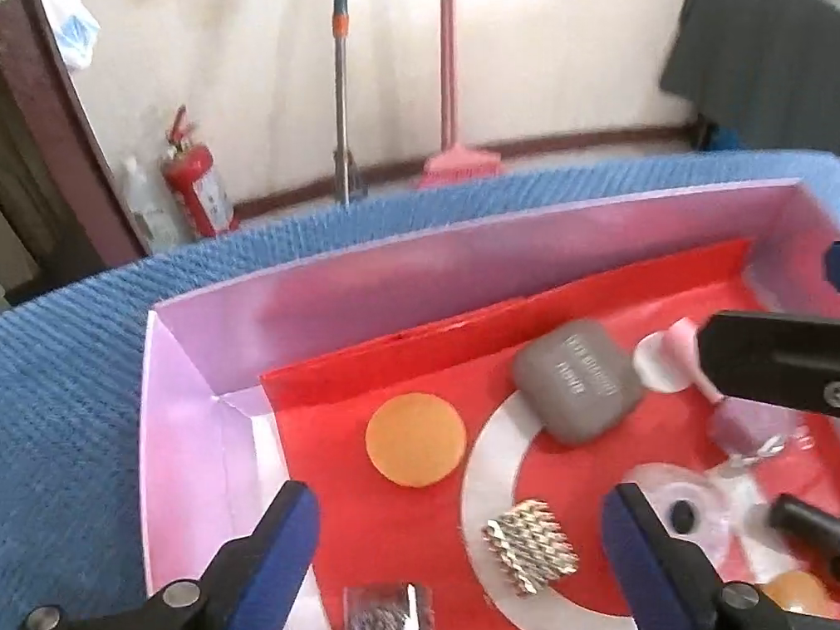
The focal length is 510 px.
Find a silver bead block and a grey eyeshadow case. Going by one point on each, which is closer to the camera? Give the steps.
Silver bead block: pixel (531, 546), depth ≈ 16.7 cm
Grey eyeshadow case: pixel (579, 386), depth ≈ 20.4 cm
Depths: 16.7 < 20.4
Answer: silver bead block
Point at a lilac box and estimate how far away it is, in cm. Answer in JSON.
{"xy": [189, 411], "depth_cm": 17.7}
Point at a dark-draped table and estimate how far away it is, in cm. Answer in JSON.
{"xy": [778, 54], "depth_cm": 88.5}
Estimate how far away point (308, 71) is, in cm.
100.6
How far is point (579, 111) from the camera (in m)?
1.363
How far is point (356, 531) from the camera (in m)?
0.189
